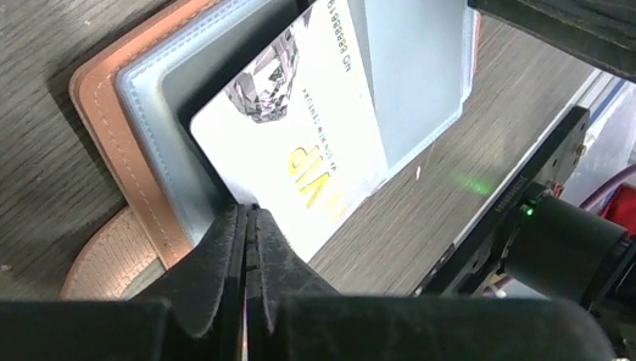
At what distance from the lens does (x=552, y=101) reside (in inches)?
14.07

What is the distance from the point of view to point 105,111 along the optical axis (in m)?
0.106

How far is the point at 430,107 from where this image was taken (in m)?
0.204

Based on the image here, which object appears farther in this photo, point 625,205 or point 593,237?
point 625,205

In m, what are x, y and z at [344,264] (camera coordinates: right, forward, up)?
(0.011, 0.238, -0.037)

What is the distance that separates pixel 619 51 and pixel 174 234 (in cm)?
15.8

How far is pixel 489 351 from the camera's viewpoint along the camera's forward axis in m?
0.034

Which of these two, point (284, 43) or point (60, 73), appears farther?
point (284, 43)

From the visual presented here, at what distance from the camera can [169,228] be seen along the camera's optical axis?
13.6 centimetres

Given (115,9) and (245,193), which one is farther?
(245,193)

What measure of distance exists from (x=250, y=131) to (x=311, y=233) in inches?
2.22

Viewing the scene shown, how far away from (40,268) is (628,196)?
71.3 cm

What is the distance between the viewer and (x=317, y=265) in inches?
8.63

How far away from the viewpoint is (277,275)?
93 mm

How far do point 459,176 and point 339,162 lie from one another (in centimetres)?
14.1

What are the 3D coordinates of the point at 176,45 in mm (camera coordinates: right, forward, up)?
(-31, 112, 30)

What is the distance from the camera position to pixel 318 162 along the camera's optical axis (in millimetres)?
164

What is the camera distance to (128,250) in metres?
0.134

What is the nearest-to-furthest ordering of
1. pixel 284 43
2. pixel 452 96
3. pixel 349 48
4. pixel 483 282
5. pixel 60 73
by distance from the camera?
pixel 60 73
pixel 284 43
pixel 349 48
pixel 452 96
pixel 483 282

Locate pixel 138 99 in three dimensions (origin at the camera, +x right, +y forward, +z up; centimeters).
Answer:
(-3.9, 11.0, 1.8)

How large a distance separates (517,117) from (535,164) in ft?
0.220

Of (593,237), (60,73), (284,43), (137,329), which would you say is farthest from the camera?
(593,237)

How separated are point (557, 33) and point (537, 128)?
185 mm
